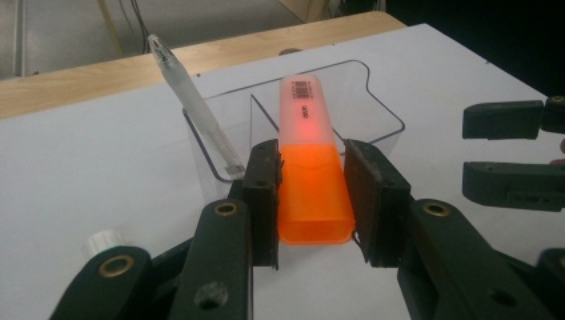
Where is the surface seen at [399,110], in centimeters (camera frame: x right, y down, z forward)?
(13.6, -5.9, 33.8)

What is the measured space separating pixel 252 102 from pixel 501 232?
23.5 cm

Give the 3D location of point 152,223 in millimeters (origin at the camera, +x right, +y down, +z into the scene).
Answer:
(-100, 48, 222)

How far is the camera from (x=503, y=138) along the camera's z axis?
187mm

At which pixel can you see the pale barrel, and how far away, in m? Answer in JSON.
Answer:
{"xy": [303, 114], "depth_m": 0.114}

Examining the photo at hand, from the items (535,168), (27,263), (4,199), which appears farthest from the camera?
(4,199)

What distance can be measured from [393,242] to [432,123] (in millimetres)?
297

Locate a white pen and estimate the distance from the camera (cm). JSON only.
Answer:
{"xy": [193, 100], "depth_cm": 15.3}

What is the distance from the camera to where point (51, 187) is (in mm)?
234

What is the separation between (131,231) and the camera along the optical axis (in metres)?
0.216

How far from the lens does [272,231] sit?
76 millimetres

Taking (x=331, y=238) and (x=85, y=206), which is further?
(x=85, y=206)

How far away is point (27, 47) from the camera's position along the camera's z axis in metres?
1.549

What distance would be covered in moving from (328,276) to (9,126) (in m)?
0.320

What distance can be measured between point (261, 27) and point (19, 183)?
6.049 ft

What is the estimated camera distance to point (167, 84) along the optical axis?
1.084ft

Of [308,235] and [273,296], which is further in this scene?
[273,296]

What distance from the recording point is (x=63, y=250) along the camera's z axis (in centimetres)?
20.3

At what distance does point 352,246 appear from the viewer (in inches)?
8.84
